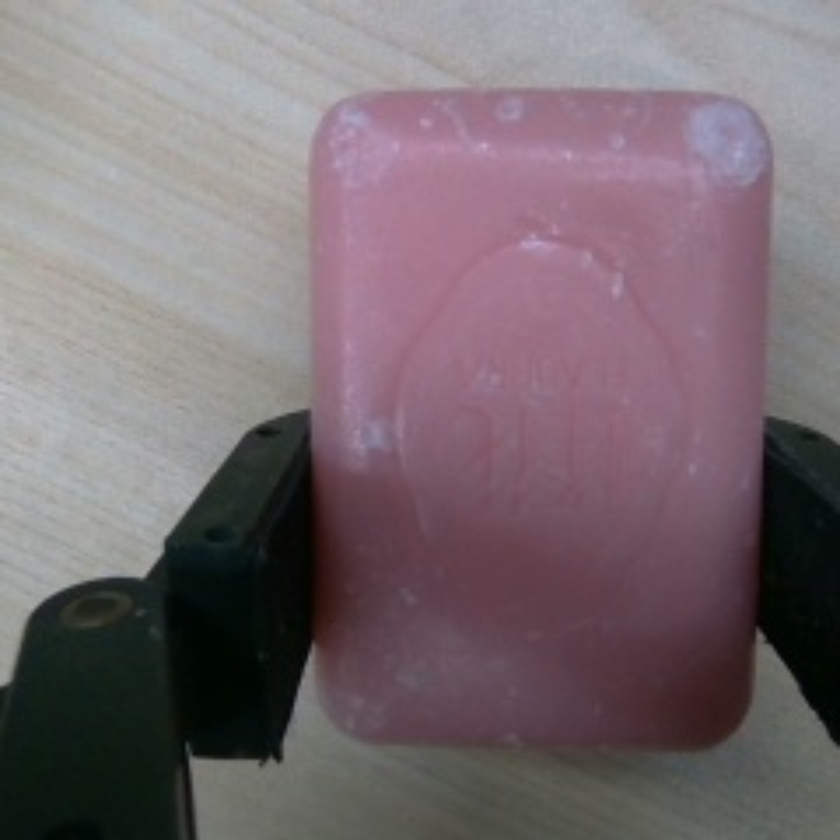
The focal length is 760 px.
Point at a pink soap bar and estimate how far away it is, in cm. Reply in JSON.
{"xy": [540, 218], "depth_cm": 7.8}
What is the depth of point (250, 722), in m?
0.073
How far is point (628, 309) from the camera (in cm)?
7.9
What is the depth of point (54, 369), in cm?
11.7
